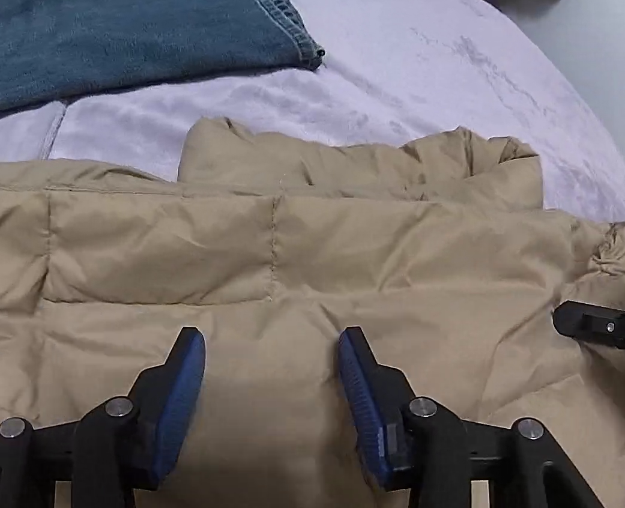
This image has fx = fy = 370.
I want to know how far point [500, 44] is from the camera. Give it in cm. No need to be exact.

61cm

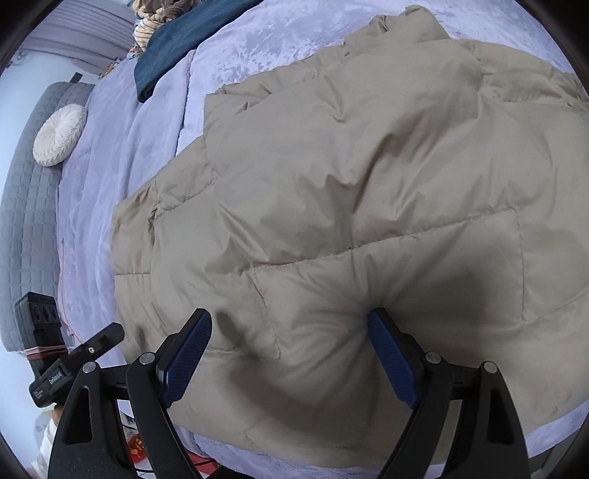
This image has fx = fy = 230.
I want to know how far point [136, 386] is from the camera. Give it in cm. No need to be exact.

5cm

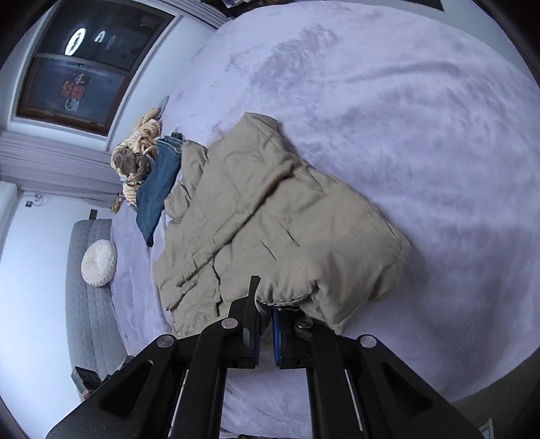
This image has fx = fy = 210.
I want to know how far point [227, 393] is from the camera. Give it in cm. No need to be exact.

33cm

